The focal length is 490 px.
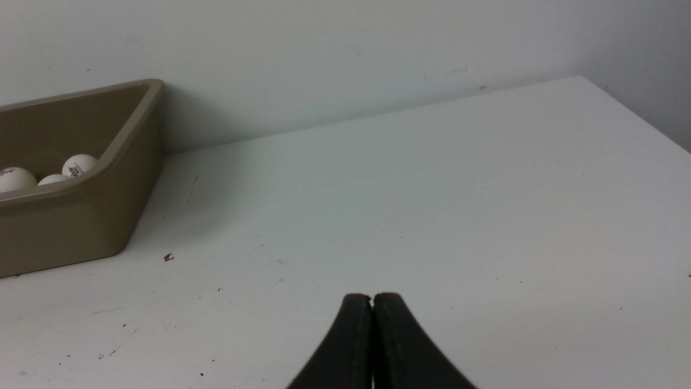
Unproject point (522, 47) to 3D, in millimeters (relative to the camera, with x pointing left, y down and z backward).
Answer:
(-193, -180, -567)

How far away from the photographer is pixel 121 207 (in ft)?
1.392

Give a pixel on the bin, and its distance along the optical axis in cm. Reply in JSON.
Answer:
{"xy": [70, 226], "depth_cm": 39.3}

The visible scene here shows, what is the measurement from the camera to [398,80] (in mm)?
574

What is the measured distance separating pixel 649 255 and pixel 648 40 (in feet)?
1.194

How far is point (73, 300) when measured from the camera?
1.284ft

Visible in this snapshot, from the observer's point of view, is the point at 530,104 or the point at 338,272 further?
the point at 530,104

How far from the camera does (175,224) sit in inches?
18.08

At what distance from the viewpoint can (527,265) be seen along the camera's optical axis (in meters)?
0.344

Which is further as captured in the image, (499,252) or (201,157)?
(201,157)

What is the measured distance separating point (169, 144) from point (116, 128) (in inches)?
2.39

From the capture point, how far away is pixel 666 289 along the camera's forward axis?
0.308 metres

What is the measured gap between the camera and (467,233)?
15.02 inches

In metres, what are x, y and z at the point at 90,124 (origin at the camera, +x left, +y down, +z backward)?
(0.292, -0.087, -0.544)

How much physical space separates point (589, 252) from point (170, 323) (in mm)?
301

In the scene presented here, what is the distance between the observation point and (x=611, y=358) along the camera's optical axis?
0.275 metres

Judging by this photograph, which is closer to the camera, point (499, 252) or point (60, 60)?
point (499, 252)

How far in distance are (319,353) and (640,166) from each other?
1.369ft
